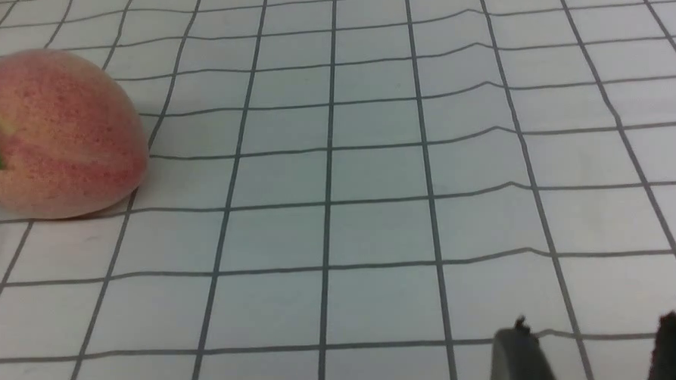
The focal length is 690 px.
Seen from the camera, pixel [303, 220] lies at a depth of 309 mm.
Pixel [6, 91] is at a depth of 282 mm.
Judging by eye, pixel [616, 275] is 269 mm from the camera.
The scene depth at pixel [70, 111] is 286 mm.
